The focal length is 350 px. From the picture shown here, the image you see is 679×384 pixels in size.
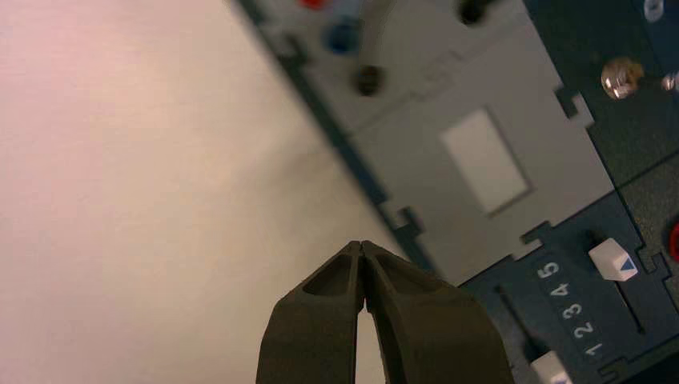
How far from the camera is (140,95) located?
0.533ft

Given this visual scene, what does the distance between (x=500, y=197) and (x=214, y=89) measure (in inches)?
5.87

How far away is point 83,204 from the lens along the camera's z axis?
173 millimetres

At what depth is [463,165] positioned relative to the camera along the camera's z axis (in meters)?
0.170

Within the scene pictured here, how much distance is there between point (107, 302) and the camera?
0.604 ft

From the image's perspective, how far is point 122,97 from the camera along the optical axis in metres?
0.162

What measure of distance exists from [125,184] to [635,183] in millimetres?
257

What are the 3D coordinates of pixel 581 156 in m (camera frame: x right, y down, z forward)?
(0.121, -0.019, 0.171)

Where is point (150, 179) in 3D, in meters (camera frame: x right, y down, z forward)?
(-0.093, -0.008, 0.171)

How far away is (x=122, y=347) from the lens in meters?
0.190

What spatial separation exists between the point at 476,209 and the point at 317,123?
9.0 cm

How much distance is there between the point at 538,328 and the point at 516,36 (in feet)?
0.504

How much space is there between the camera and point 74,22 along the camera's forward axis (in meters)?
0.155

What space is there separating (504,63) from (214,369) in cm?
21.9

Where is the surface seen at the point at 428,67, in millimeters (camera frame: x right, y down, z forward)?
(41, -59, 159)

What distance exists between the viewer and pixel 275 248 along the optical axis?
0.179 meters

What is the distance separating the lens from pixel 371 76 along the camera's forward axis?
0.520 feet

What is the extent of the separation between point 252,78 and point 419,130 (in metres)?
0.083
